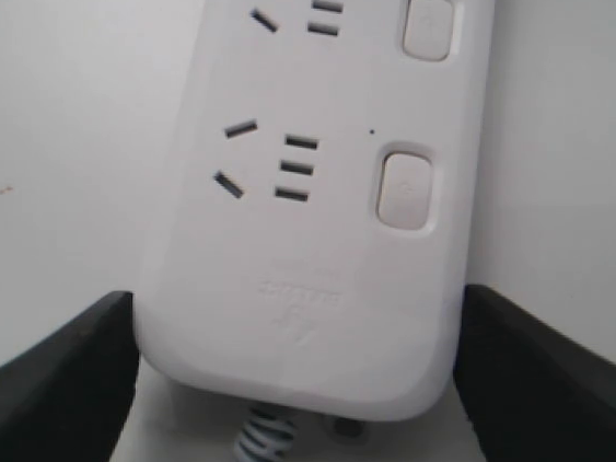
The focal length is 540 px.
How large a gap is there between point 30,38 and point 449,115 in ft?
0.404

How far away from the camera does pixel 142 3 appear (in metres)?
0.160

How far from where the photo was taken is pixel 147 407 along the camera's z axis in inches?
5.48

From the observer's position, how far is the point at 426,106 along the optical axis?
0.395ft

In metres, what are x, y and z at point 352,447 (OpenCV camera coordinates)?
(0.011, 0.054, 0.140)

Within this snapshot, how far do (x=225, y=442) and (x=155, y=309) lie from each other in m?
0.050

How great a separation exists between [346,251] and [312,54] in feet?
0.149

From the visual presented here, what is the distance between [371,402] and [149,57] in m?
0.114

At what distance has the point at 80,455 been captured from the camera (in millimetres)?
81

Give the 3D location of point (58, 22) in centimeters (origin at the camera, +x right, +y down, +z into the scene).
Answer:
(-7.5, -6.2, 15.8)

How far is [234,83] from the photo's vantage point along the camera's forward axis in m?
0.117

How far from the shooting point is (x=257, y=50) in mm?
119

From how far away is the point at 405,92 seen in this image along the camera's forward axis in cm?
12.0

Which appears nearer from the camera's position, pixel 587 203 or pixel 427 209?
pixel 427 209

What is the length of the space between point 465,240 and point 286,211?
0.039 metres

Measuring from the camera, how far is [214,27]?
0.121m

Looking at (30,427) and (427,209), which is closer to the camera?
(30,427)

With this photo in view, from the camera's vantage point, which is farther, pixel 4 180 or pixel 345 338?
pixel 4 180

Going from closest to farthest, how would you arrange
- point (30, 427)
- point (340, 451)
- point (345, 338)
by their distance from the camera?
1. point (30, 427)
2. point (345, 338)
3. point (340, 451)

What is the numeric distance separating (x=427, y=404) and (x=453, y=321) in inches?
0.68

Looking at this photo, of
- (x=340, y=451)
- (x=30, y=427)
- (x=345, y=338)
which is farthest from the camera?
(x=340, y=451)

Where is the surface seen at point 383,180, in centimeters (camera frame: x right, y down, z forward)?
(1.6, -1.1, 11.6)

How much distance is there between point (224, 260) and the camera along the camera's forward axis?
110mm
